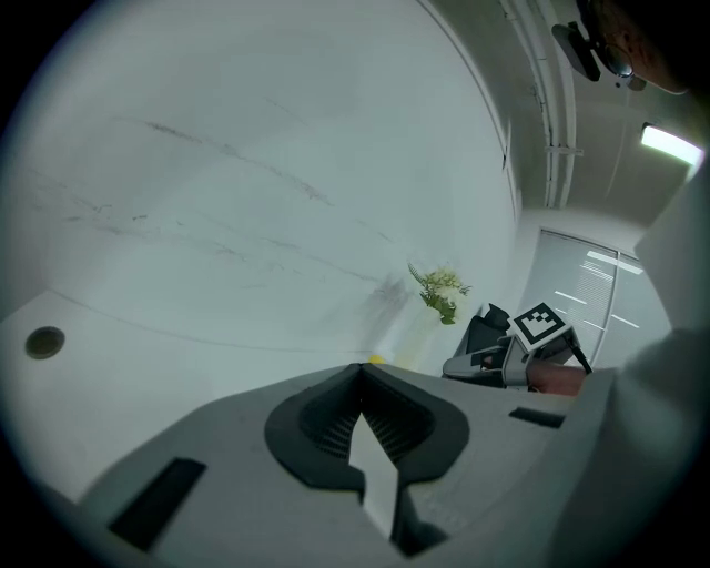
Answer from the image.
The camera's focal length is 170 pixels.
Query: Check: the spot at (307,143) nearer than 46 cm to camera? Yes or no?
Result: Yes.
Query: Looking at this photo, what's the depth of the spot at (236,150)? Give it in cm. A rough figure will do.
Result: ~18 cm.
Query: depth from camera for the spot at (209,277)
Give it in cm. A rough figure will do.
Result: ~22 cm.
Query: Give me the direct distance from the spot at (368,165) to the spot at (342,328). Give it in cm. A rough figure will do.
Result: ~39 cm.
